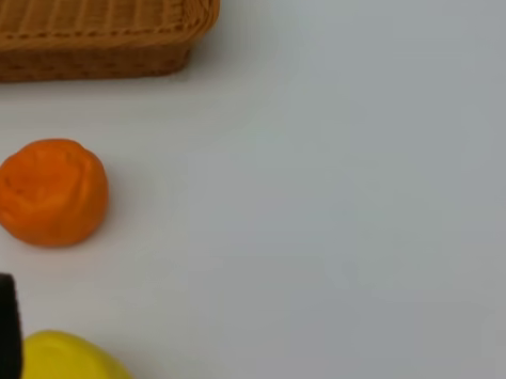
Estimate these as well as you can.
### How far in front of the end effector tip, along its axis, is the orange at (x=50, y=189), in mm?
277 mm

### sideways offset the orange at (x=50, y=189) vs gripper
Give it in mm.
left 136 mm

